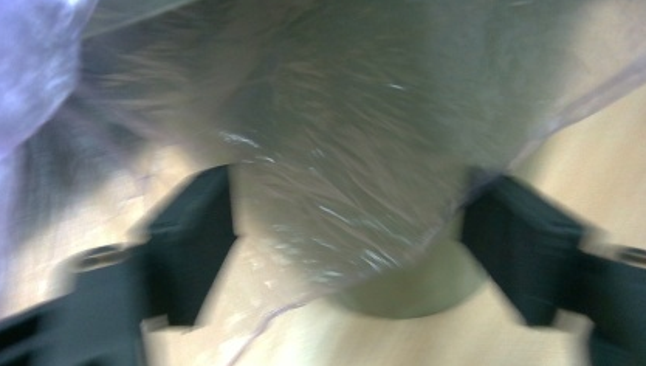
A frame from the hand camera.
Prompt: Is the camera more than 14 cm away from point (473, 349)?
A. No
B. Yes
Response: B

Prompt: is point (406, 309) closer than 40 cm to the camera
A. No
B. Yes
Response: B

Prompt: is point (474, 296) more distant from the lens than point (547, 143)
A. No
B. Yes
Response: A

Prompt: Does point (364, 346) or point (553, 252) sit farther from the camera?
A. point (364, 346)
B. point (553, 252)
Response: A

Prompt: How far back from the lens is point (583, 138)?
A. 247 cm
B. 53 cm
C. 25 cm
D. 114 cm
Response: C

